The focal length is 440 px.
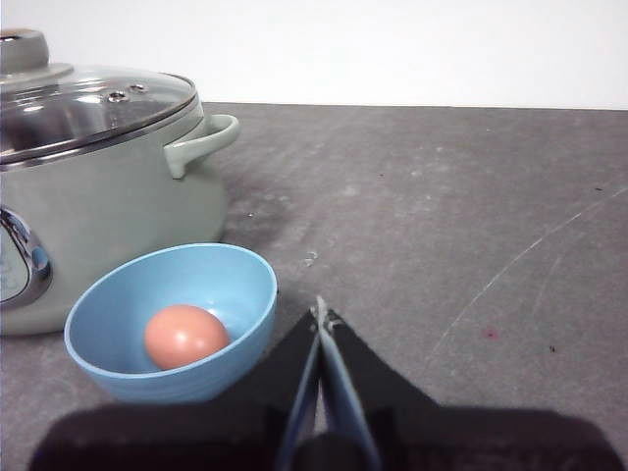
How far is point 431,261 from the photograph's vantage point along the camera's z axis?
377 mm

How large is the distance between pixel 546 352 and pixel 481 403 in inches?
2.45

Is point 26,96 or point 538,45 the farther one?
point 538,45

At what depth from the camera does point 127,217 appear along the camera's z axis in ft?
0.973

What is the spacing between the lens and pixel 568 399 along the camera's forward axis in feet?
0.828

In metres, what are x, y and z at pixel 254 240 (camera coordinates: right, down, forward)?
(-0.065, 0.006, 0.428)

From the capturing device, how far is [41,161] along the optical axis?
25.7cm

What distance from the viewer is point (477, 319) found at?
1.026 feet

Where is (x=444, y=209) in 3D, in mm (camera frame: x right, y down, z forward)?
(125, -25, 452)

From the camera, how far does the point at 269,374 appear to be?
0.090 meters

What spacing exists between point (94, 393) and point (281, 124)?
0.553 m

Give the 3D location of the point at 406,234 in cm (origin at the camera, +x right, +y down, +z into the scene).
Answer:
(8.0, 0.0, 41.8)

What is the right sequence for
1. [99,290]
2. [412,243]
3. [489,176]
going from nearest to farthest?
[99,290] → [412,243] → [489,176]

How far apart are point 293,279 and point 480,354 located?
0.512ft

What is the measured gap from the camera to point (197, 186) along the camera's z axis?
337mm

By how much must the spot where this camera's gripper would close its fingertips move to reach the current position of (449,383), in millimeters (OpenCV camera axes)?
(77, 64, 135)

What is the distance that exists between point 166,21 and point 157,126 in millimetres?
664

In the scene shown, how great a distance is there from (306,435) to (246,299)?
20.6 cm

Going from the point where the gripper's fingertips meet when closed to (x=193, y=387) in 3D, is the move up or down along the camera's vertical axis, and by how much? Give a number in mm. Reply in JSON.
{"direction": "down", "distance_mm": 52}

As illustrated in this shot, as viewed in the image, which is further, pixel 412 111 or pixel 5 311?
pixel 412 111

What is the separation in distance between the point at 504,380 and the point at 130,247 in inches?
10.09

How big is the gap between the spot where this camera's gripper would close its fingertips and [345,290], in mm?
219

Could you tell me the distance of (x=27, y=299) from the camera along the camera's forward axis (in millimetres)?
281

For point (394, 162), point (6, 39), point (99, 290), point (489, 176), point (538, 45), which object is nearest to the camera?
point (99, 290)

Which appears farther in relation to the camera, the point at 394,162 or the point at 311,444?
the point at 394,162

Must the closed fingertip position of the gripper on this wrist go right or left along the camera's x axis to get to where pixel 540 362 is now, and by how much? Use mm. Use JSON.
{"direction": "right", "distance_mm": 136}

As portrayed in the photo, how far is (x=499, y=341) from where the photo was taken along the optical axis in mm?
294
